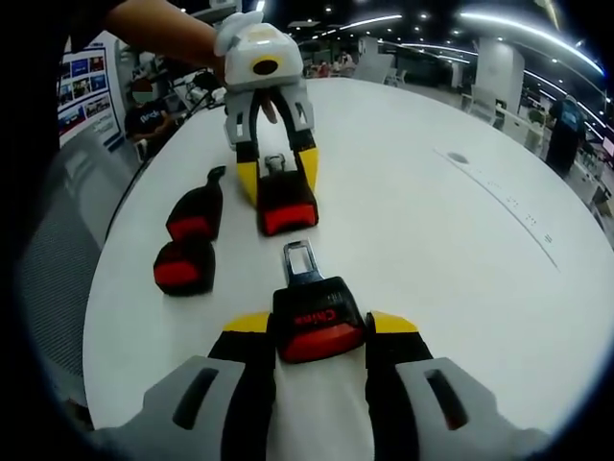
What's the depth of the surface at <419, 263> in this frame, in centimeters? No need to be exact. 14
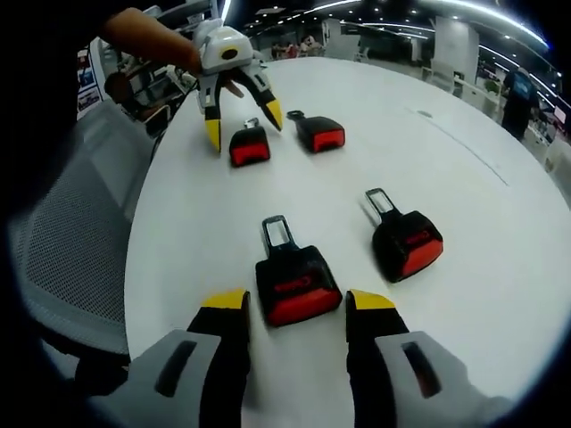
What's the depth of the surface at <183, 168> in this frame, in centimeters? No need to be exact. 27
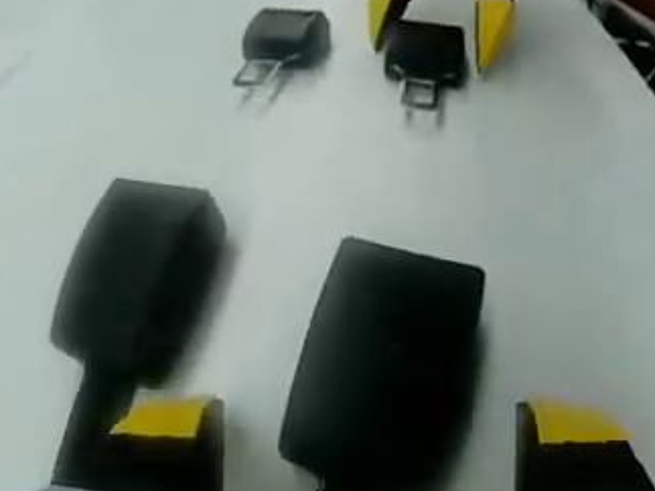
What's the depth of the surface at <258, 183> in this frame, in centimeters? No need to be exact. 20
